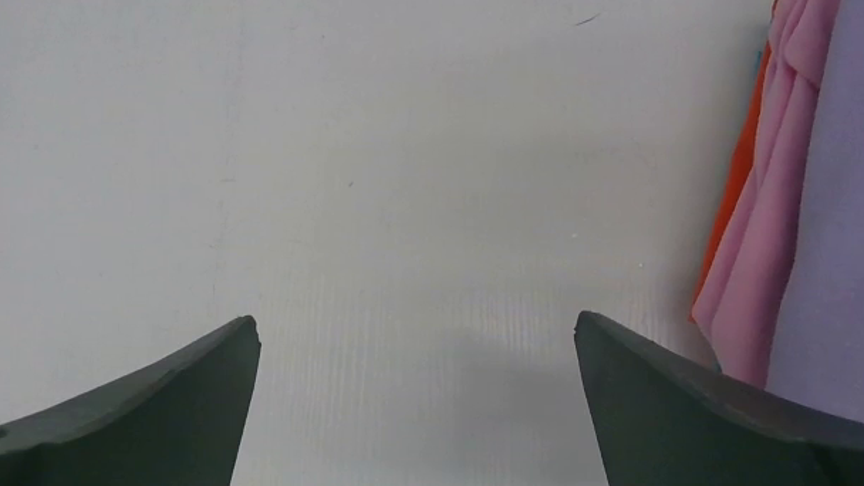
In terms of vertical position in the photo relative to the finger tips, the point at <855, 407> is further down.
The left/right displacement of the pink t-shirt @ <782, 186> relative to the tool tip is 131 mm right.
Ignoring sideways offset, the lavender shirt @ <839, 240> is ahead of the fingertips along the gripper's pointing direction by 33 mm.
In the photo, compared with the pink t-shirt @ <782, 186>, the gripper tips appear lower.
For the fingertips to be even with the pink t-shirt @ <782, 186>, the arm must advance 66 mm.
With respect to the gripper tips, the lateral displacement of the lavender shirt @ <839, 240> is 132 mm right.
